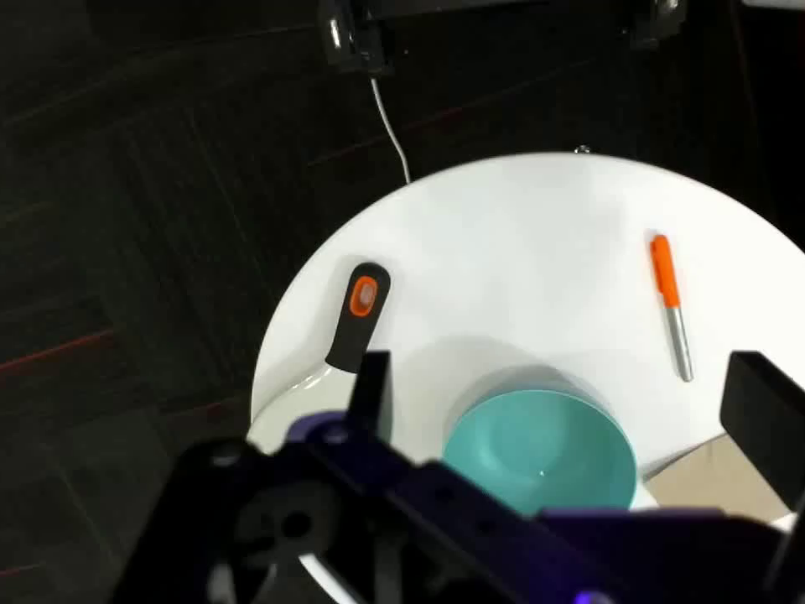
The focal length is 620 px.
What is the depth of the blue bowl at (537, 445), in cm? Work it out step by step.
Actual span ≈ 17.9 cm
Edges: (444, 459), (629, 444)
Span in pixels = √((629 - 444)² + (459 - 444)²) = 186 px
Depth = focal length × actual span / span in pixels = 620 × 17.9 / 186 = 59.7 cm
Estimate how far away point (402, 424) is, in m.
0.631
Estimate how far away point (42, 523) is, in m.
1.712
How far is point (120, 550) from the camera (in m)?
1.705
